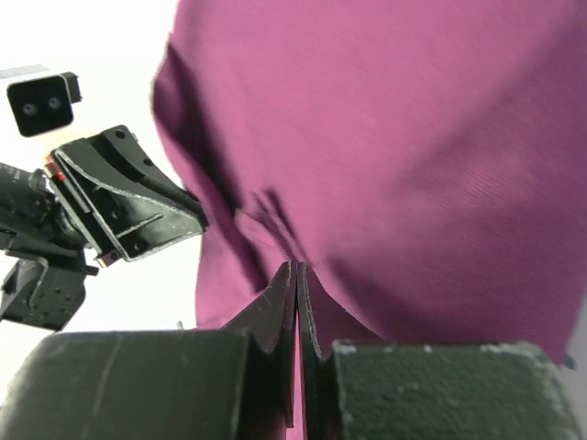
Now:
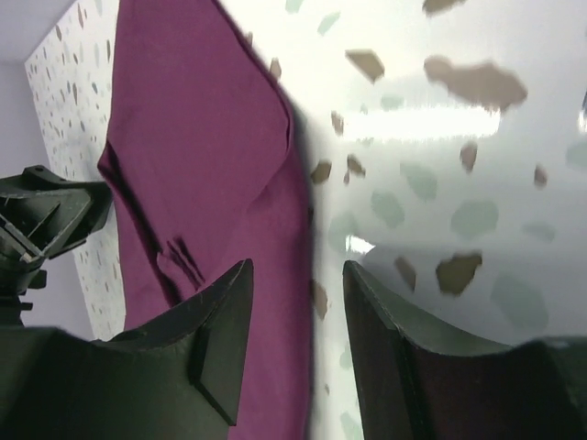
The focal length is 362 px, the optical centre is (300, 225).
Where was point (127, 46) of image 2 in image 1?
out of view
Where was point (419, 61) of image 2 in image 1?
out of view
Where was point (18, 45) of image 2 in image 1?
out of view
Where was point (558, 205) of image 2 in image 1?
out of view
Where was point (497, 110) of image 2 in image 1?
out of view
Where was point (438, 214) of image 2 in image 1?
out of view
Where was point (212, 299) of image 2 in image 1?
on the gripper
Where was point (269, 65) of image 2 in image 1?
out of view
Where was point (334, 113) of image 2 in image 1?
out of view
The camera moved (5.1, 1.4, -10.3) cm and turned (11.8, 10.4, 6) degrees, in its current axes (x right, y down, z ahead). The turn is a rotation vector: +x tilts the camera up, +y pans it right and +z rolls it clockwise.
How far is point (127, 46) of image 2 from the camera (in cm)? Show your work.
Match in image 1: out of view, so can't triangulate
Depth by eye ≈ 25.1 cm
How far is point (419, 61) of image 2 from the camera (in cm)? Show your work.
Match in image 1: out of view, so can't triangulate
Depth by eye ≈ 11.4 cm
